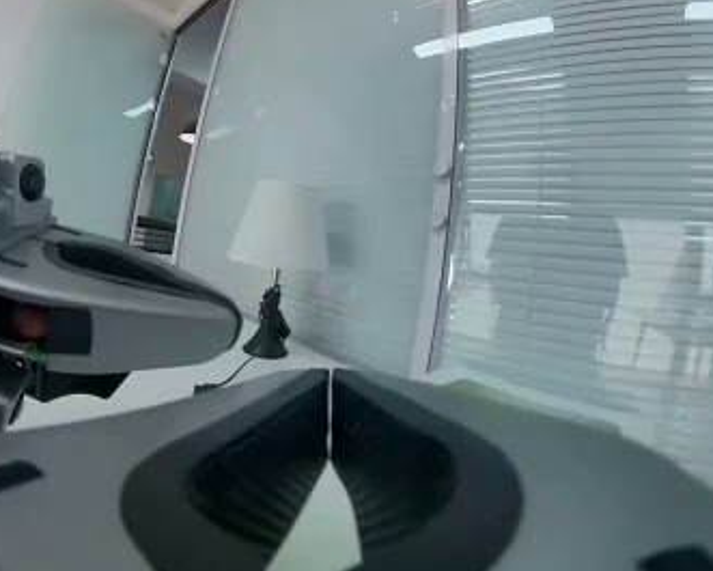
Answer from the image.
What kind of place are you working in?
An indoor, office-like room

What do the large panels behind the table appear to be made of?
They appear to be made of glass.

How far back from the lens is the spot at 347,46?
67.6 cm.

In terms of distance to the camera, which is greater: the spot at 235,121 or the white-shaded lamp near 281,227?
The spot at 235,121.

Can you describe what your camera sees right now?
A closed pair of dark gripper fingers fills the bottom of the view, with another grey robotic gripper on the left. Behind them, a lamp with a white shade and a black base stands on a white surface. Glass panels form the background, with horizontal blinds on the right.

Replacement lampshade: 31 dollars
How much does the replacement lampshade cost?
The replacement lampshade costs 31 dollars.

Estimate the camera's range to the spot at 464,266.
50.9 cm.

